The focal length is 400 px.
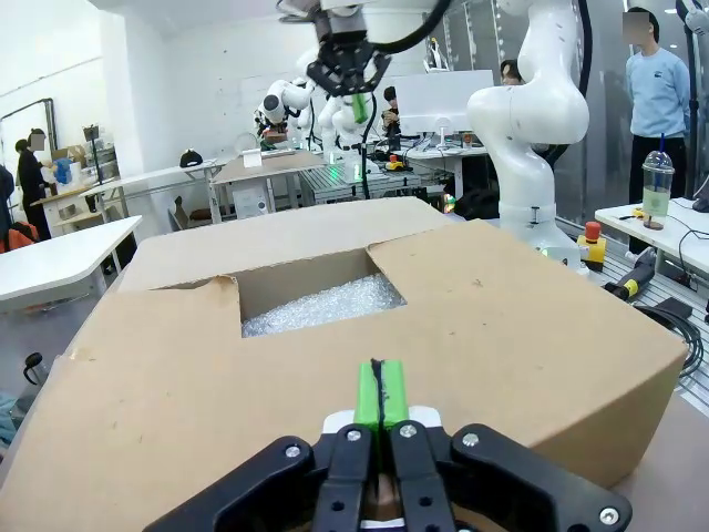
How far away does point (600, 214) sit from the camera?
951mm

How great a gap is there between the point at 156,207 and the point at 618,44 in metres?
4.08

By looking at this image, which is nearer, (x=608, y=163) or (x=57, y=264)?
(x=57, y=264)

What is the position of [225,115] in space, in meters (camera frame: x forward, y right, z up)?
(4.384, -1.509, 1.854)

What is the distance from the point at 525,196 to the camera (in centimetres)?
67.7

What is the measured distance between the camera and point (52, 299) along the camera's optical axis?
75.6 centimetres

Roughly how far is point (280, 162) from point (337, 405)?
90.07 inches

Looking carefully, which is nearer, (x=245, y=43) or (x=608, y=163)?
(x=608, y=163)

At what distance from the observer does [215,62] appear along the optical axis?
13.393 ft

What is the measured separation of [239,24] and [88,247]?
419.4 centimetres

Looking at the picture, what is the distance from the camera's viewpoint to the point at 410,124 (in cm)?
224.9

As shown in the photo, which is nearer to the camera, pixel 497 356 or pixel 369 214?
pixel 497 356

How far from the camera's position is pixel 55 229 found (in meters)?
3.20

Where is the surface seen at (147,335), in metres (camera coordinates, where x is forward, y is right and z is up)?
(0.232, -0.130, -0.041)

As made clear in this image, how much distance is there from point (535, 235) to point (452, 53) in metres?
5.09

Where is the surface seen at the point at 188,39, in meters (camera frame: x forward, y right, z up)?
(3.849, -1.896, 2.697)

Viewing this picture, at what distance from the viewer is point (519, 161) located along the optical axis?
0.68 m

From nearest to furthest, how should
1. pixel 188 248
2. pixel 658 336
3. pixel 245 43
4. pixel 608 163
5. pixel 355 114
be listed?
pixel 658 336, pixel 188 248, pixel 355 114, pixel 608 163, pixel 245 43

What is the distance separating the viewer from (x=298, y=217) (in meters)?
0.45

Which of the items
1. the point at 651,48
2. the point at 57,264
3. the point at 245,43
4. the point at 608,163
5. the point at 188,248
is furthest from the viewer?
the point at 245,43

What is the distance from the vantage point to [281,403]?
0.17 meters

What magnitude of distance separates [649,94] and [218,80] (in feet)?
14.12

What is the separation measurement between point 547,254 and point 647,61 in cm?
195.5
